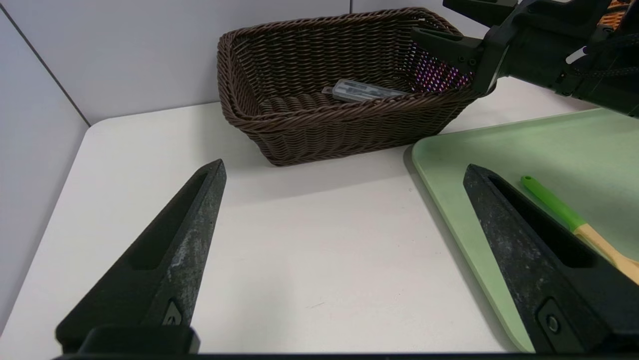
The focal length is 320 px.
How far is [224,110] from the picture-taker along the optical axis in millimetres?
320

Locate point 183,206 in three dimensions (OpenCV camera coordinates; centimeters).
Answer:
(-4.0, 0.7, 9.4)

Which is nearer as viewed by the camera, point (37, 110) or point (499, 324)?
point (499, 324)

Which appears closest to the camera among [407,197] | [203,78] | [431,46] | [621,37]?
[621,37]

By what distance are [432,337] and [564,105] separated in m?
0.411

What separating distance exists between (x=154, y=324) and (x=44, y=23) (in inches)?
18.61

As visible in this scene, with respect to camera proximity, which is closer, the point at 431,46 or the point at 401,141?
the point at 431,46

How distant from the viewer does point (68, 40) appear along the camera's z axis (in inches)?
15.41

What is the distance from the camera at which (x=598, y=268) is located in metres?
0.074

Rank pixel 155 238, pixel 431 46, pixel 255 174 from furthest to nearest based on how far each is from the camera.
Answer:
pixel 255 174
pixel 431 46
pixel 155 238

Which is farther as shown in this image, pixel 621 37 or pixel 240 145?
pixel 240 145

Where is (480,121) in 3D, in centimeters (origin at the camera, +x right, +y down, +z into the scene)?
(22.7, -8.5, 45.0)

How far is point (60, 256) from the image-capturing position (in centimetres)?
33.1

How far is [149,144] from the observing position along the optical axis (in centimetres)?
44.1

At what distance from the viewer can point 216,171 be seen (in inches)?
4.41

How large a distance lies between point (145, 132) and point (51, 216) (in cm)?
15.5

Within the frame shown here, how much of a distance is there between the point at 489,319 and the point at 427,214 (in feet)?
0.379

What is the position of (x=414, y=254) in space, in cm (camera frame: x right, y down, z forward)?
(9.4, 7.1, 31.9)

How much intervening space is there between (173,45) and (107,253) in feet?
0.897

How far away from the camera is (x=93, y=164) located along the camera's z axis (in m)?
0.420

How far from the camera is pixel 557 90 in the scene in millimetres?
281

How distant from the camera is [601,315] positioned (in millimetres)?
63

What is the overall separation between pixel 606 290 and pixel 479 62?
0.275m
